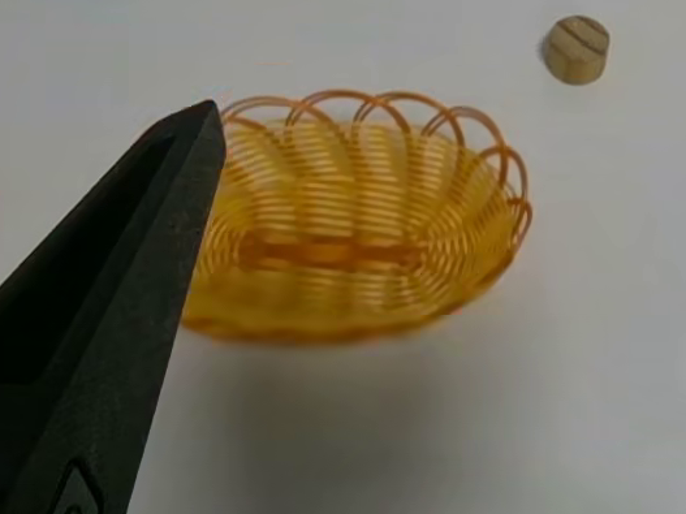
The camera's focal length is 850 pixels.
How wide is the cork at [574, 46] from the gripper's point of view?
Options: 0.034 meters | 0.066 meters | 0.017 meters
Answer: 0.034 meters
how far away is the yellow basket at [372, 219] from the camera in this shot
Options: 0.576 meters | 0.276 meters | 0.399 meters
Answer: 0.399 meters
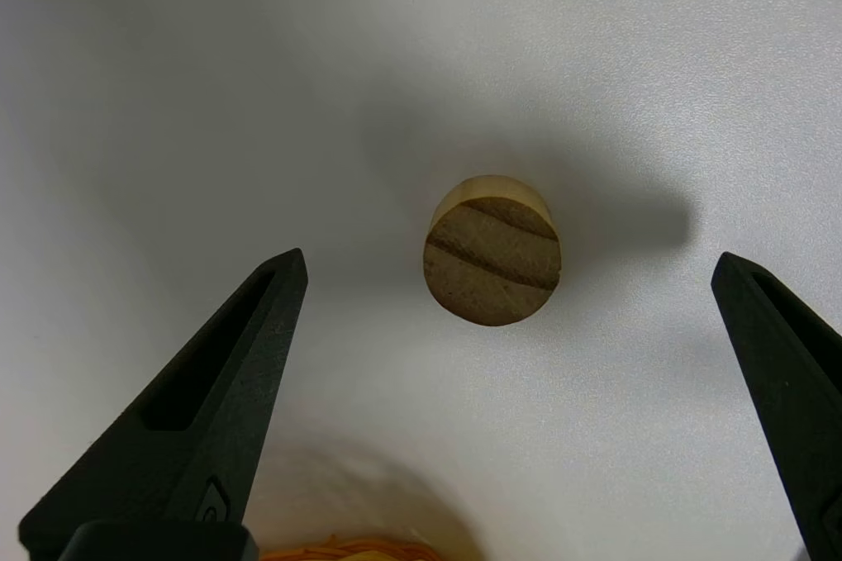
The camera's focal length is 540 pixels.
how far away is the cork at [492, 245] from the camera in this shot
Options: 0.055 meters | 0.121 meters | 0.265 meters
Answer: 0.121 meters
